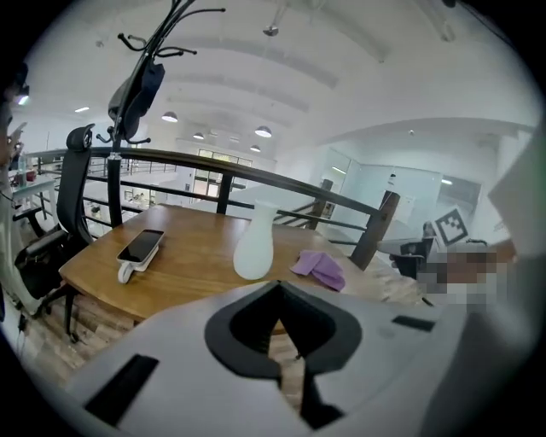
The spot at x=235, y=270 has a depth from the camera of 1.1 ft.
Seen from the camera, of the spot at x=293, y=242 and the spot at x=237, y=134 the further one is the spot at x=237, y=134.
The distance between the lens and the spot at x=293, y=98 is 9.7 ft.
